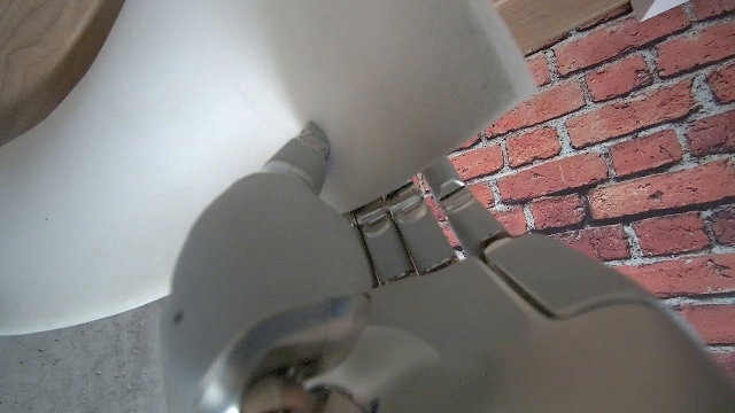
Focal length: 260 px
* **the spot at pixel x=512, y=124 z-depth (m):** 0.546
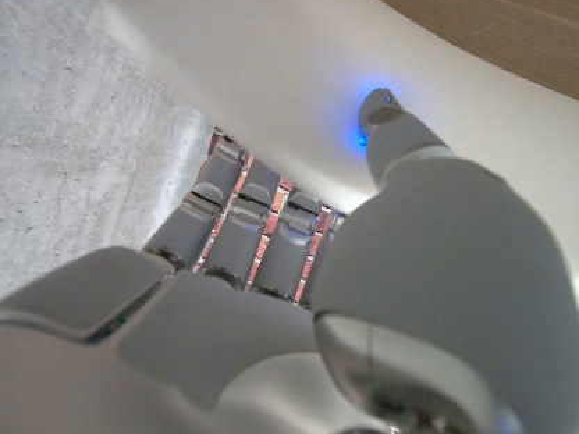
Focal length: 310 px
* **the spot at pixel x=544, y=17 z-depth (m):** 0.204
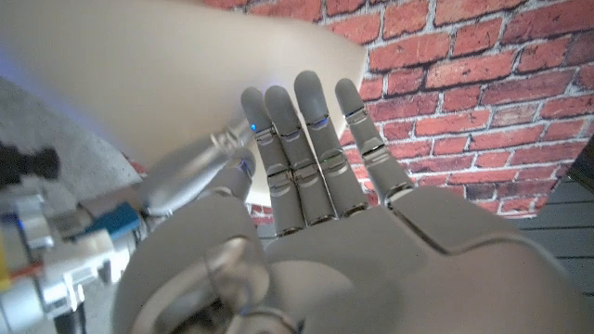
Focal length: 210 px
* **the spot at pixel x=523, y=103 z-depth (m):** 0.539
